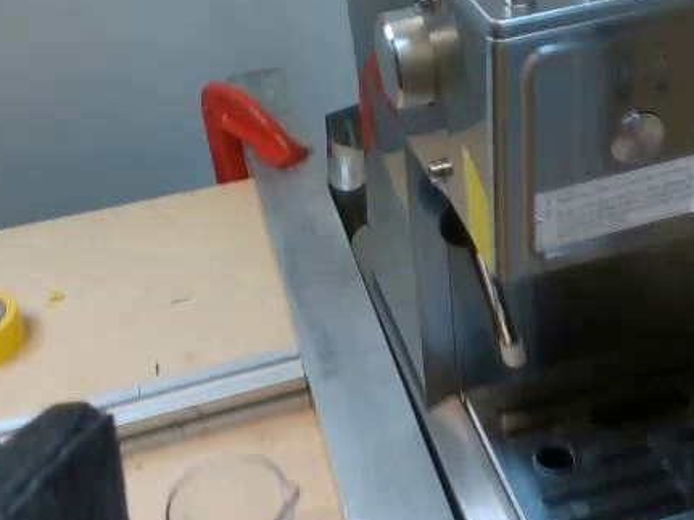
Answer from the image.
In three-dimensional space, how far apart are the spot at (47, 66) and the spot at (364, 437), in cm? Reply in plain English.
Somewhere around 50.4 centimeters.
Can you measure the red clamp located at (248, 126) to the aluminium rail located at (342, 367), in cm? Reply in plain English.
It comes to 26.4 centimeters.
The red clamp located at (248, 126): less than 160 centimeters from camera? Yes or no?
Yes
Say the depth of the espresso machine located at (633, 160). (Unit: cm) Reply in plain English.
About 31.8 centimeters from the camera.
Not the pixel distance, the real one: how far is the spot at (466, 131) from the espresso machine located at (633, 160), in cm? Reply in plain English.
That's roughly 5.7 centimeters.
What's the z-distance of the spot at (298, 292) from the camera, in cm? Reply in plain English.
The depth is 62.7 centimeters.
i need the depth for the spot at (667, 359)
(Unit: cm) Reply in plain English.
Depth: 53.7 centimeters.
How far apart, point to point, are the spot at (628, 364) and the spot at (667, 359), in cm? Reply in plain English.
Straight line: 2.2 centimeters.
